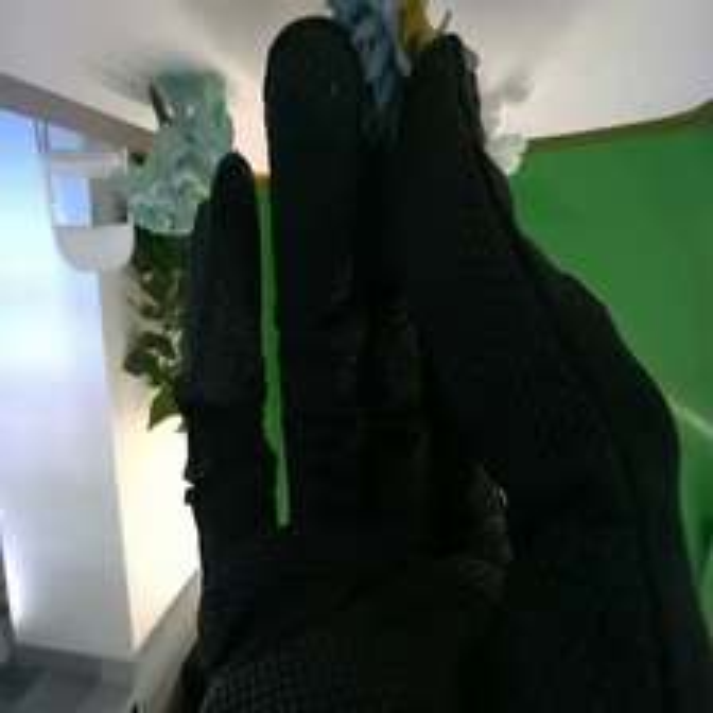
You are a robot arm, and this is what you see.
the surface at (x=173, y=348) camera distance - 282.3 centimetres
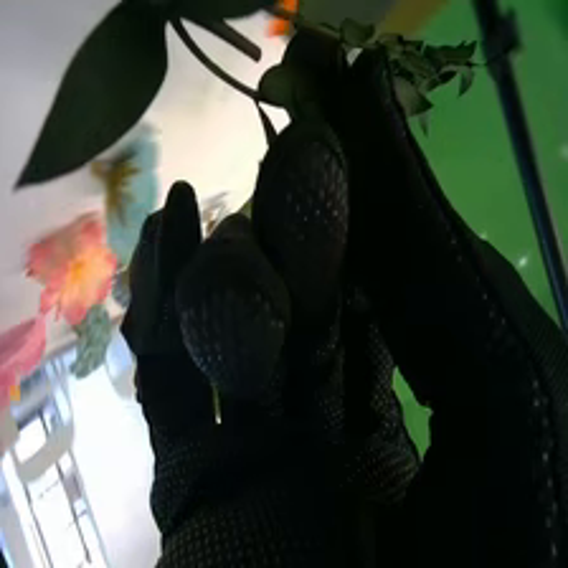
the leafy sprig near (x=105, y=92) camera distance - 11.1 centimetres
